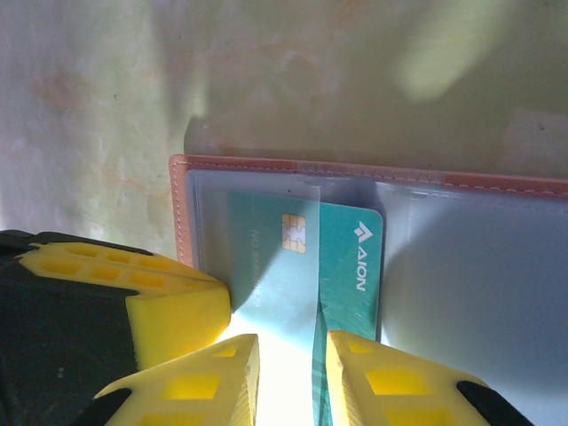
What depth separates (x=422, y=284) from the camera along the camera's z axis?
3.50 inches

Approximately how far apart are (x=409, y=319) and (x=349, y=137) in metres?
0.052

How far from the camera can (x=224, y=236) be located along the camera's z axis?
0.405ft

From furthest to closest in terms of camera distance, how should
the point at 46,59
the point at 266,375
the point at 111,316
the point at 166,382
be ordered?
the point at 46,59 → the point at 266,375 → the point at 111,316 → the point at 166,382

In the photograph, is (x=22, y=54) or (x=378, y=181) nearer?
(x=378, y=181)

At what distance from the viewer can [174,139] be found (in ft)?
0.456

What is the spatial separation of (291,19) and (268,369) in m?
0.115

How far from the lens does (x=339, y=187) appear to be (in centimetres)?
9.4

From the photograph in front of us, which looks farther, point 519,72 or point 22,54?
point 22,54

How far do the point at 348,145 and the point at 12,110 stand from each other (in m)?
0.244

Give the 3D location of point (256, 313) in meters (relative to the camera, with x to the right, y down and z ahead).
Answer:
(-0.011, 0.035, 0.120)

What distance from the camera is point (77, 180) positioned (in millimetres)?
196

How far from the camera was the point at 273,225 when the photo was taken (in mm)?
108

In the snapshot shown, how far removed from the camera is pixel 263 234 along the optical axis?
0.111m

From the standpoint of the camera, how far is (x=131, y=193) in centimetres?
16.6

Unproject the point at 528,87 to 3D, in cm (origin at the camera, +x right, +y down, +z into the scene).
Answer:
(5.0, -2.6, 7.1)

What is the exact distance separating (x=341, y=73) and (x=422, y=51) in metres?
0.021

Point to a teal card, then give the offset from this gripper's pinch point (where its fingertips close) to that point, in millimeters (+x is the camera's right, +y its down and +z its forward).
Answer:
(351,257), offset (16, -24, 1)
